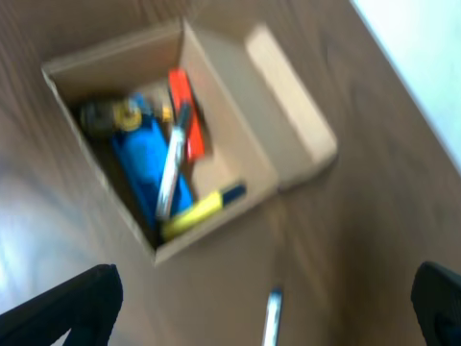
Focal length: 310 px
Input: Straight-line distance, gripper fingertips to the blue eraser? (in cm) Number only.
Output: 29.2
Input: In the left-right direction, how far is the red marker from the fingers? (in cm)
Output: left 10.2
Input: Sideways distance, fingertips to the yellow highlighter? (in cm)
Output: left 5.2
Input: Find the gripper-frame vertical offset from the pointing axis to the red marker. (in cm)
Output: up 2.2
